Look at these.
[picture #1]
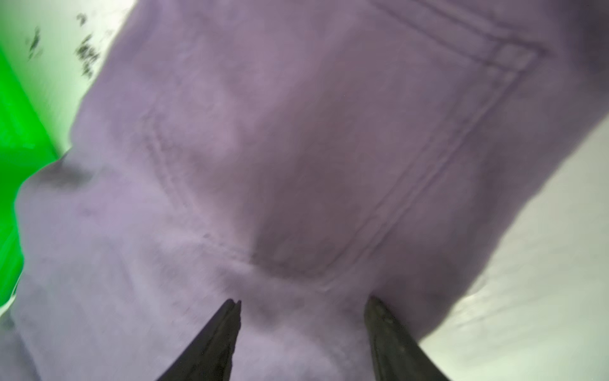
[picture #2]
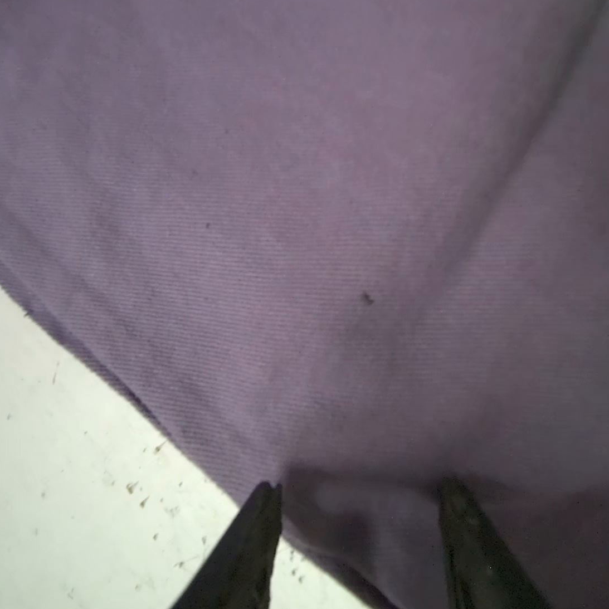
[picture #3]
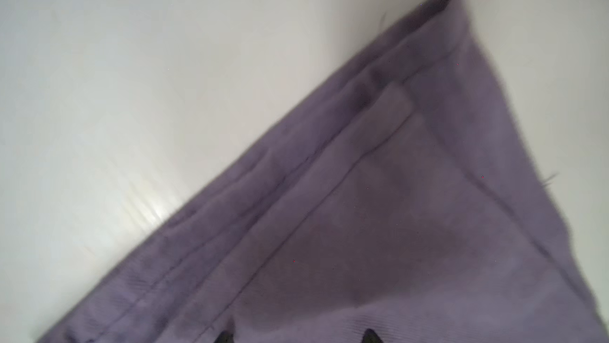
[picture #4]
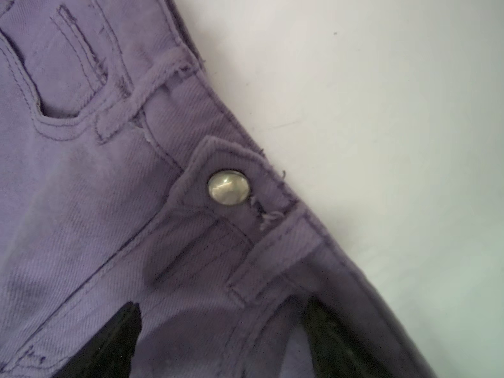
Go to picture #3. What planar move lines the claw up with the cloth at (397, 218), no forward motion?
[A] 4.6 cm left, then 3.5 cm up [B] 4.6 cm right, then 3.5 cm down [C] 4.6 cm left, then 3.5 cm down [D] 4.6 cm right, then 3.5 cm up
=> [D] 4.6 cm right, then 3.5 cm up
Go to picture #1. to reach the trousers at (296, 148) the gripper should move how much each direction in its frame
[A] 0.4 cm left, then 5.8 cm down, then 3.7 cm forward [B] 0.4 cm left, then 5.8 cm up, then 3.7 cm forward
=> [B] 0.4 cm left, then 5.8 cm up, then 3.7 cm forward
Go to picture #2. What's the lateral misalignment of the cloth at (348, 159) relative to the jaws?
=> 0.4 cm left
